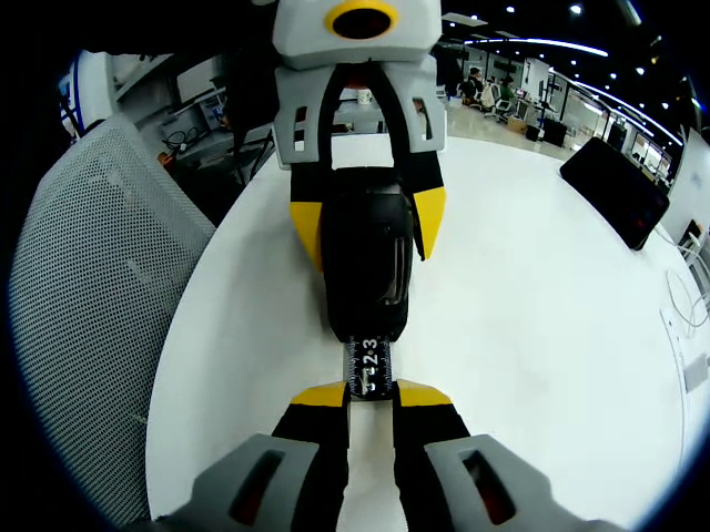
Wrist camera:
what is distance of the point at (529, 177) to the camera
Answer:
Its depth is about 299mm.
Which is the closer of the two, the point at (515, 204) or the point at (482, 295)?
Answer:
Closer: the point at (482, 295)
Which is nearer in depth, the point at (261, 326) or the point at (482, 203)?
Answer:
The point at (261, 326) is nearer.
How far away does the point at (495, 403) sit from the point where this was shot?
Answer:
111mm from the camera.
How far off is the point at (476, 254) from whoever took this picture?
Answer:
About 189mm from the camera.
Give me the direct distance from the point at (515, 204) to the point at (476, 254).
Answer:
Around 126mm.
